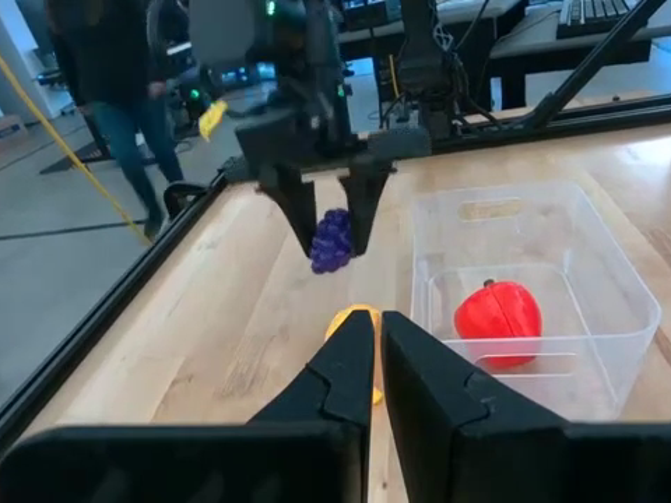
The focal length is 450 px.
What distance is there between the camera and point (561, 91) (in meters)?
0.643

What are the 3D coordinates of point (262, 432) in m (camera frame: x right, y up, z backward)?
(-0.006, -0.014, -0.035)

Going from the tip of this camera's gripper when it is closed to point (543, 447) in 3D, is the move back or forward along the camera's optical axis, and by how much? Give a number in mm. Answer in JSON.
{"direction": "back", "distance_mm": 70}

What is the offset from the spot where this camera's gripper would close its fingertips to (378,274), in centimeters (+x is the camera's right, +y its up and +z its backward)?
(3.2, -0.3, -35.1)

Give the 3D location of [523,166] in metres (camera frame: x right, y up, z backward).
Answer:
(0.252, 0.113, -0.604)

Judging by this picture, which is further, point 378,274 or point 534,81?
point 534,81

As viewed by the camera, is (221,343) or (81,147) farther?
(81,147)

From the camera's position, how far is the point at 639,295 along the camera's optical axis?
26.4cm

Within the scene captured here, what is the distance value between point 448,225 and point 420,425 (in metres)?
0.370

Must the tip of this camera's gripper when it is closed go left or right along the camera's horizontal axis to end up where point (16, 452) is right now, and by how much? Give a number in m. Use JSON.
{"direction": "left", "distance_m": 0.036}

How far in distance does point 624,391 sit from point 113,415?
36.5 cm

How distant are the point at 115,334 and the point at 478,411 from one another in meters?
0.473

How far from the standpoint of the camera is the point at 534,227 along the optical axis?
1.397 feet

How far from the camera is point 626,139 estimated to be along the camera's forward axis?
61.3cm

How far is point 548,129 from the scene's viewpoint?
664mm

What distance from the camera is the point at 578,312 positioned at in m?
0.358

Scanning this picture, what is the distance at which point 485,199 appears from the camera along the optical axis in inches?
16.09

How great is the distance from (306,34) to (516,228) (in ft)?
0.847

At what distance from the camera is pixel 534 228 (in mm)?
427

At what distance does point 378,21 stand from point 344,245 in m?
0.903

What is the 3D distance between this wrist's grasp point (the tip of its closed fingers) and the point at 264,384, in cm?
27.3

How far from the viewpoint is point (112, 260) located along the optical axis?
2.664 metres

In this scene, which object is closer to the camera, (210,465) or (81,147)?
(210,465)

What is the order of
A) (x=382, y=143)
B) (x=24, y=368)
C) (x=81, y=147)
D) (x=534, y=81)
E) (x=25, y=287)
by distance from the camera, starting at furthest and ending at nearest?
(x=81, y=147) > (x=25, y=287) > (x=24, y=368) > (x=534, y=81) > (x=382, y=143)

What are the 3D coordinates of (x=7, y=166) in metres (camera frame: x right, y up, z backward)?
(-3.780, 0.975, -5.191)

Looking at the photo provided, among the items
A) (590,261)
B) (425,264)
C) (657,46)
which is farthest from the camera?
(657,46)

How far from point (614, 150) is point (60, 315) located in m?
2.436
